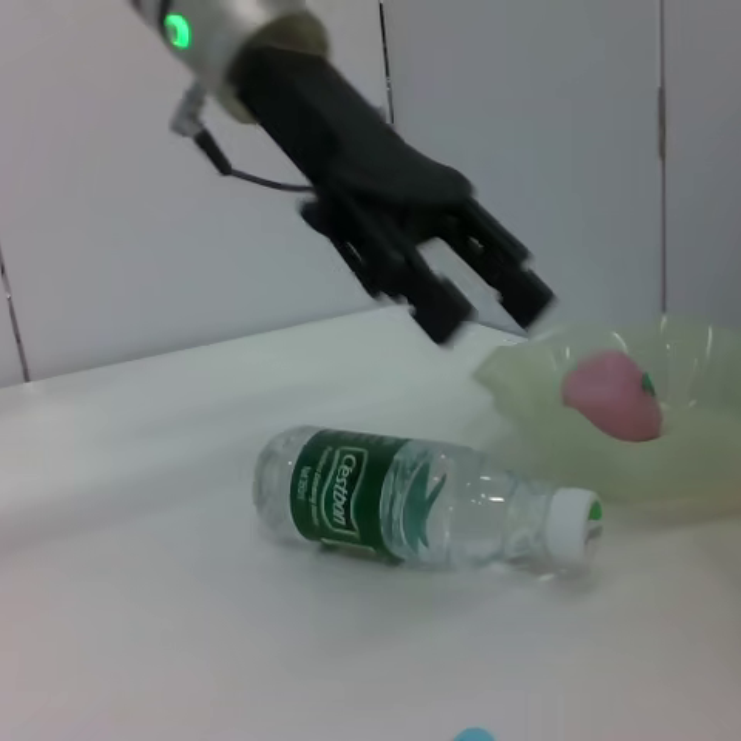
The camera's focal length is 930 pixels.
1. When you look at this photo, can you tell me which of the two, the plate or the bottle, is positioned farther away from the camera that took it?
the plate
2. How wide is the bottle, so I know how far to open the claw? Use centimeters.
6.1 cm
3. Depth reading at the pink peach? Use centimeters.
56.8 cm
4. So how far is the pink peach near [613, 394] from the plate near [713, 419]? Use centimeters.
9.2 cm
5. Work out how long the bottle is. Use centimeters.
18.0 cm
